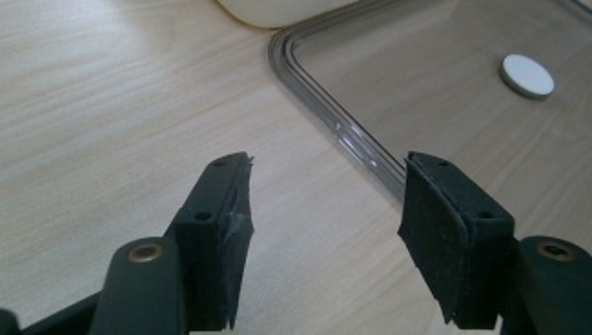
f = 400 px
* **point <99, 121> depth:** 6.4 in
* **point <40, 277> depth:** 5.0 in
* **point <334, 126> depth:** 7.7 in
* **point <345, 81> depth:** 8.5 in
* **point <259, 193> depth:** 6.5 in
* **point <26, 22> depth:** 7.1 in
